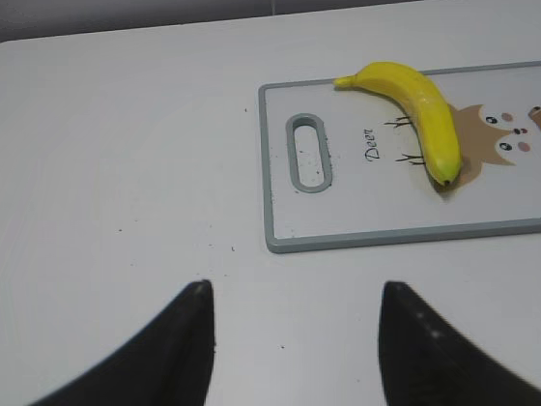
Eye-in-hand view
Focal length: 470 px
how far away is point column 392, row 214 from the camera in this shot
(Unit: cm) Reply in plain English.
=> Along the camera's viewing axis, point column 392, row 214 is 41.3 cm out.
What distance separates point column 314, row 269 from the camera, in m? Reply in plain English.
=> From the viewpoint of this photo, point column 314, row 269 is 0.391 m away.
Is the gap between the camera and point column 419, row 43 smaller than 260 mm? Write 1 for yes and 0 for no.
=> 0
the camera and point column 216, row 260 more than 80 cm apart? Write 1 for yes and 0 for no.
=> 0
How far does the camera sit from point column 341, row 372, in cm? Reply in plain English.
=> Along the camera's viewing axis, point column 341, row 372 is 33.7 cm out.
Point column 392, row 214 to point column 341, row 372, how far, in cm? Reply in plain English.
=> Point column 341, row 372 lies at a distance from point column 392, row 214 of about 14.5 cm.
